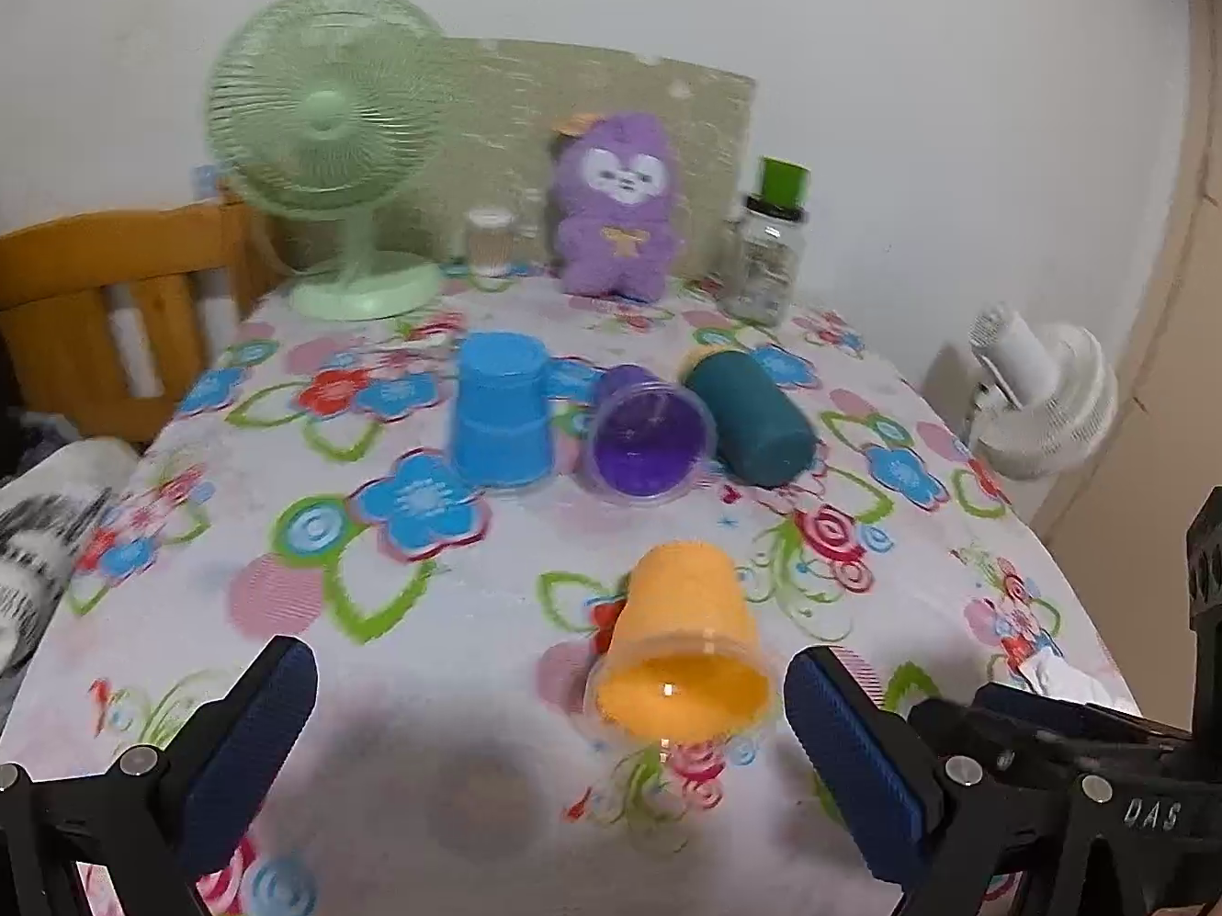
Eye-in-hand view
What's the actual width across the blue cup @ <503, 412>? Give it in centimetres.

5.5 centimetres

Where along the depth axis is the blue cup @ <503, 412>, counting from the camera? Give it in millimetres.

314 millimetres

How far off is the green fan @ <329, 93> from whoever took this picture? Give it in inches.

13.6 inches

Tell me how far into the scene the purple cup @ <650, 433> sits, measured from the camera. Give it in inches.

15.0 inches

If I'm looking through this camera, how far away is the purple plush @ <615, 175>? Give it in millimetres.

543 millimetres

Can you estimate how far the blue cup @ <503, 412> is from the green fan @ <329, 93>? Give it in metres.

0.308 metres

